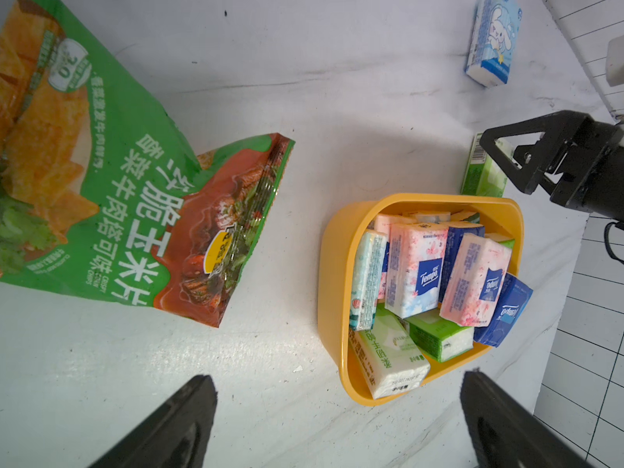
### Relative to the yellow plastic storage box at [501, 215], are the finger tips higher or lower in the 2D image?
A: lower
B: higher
A

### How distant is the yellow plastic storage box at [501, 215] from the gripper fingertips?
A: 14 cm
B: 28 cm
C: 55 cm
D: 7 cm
B

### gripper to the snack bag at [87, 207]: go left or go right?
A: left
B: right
A

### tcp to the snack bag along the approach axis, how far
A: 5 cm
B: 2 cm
A

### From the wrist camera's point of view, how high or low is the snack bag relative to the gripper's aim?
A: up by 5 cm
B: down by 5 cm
A

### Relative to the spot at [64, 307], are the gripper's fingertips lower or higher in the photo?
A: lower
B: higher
A

